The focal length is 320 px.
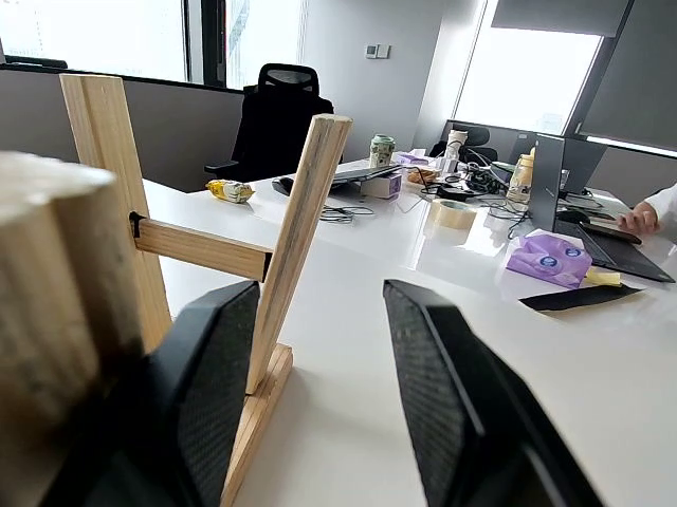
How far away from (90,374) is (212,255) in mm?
124

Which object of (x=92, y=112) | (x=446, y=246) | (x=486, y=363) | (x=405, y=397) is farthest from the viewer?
(x=446, y=246)

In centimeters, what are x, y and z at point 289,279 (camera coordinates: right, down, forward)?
(-2.5, 0.5, 17.8)

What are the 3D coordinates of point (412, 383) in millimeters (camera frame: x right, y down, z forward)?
(19, 27, 76)

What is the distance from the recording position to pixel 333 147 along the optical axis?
15.1 centimetres

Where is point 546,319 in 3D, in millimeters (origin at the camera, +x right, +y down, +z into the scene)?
(275, 63, 417)

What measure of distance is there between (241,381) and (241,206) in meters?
0.650

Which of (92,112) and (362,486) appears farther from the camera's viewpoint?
(362,486)

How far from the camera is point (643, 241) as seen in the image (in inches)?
31.53

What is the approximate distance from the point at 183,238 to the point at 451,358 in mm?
168

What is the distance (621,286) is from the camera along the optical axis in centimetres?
52.8

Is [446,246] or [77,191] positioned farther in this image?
[446,246]

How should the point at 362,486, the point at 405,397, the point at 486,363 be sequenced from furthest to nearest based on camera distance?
the point at 362,486 → the point at 405,397 → the point at 486,363

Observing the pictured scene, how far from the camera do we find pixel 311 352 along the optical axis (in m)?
0.315

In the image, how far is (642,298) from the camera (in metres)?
0.496

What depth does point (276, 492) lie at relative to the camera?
201mm

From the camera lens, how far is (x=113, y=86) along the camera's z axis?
168mm

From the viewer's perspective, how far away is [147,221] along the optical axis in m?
0.189

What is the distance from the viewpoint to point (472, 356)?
0.202 feet

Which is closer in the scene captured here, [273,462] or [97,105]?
[97,105]

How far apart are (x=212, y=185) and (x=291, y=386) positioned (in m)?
0.570

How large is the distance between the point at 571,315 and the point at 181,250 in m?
0.481

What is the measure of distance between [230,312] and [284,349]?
0.624ft
